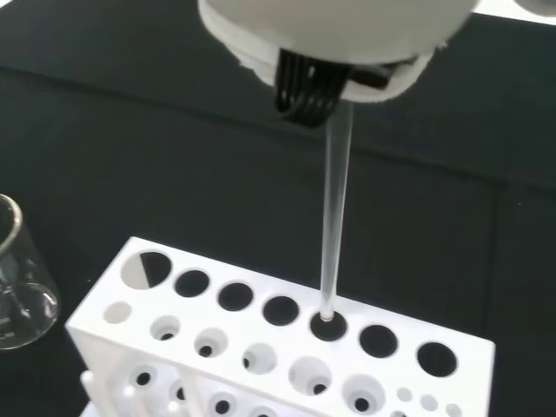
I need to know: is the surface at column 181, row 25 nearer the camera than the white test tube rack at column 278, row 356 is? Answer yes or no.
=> No
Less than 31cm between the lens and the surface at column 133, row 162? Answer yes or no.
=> No
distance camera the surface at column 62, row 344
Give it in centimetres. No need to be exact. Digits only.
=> 40
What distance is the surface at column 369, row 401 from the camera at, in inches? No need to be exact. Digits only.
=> 14
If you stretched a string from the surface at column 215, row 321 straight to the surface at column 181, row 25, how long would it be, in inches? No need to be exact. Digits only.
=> 21
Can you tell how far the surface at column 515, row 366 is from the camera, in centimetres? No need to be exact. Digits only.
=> 38
